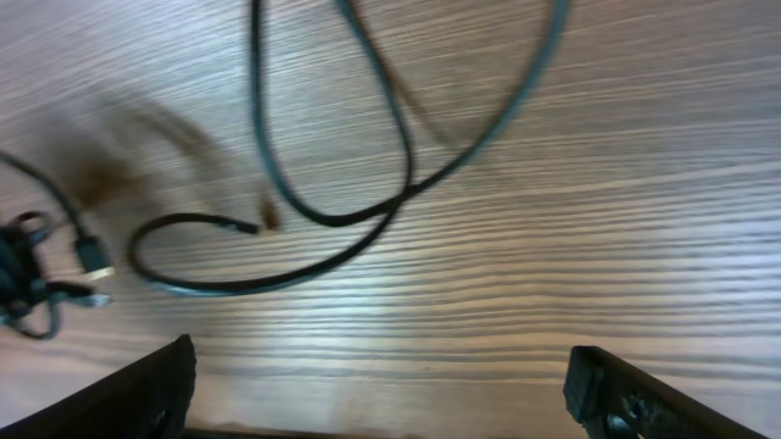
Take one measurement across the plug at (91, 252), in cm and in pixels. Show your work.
Real span ≈ 2.7 cm
Endpoints: (85, 236), (101, 277)
Span in pixels = √((101 − 85)² + (277 − 236)²) = 44 px
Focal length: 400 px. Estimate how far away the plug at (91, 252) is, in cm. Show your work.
Distance from the camera = focal length × real span / span in pixels = 400 × 2.7 / 44 = 24.5 cm
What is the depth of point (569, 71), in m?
0.19
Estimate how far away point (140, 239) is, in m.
0.32
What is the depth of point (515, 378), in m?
0.29
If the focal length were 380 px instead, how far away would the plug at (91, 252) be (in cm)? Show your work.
Distance from the camera = focal length × real span / span in pixels = 380 × 2.7 / 44 = 23.3 cm
